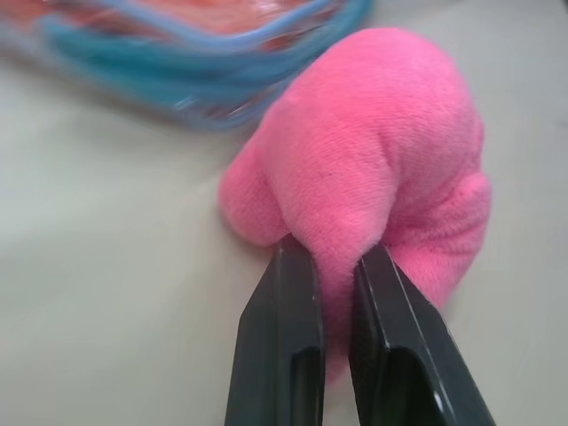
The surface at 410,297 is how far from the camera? 66 millimetres.
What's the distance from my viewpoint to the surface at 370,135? 77 millimetres.
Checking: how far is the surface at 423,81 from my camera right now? 82 millimetres.
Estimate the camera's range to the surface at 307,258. 72 millimetres.
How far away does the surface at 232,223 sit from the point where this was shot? 108 millimetres.
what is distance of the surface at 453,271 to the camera 103 millimetres.
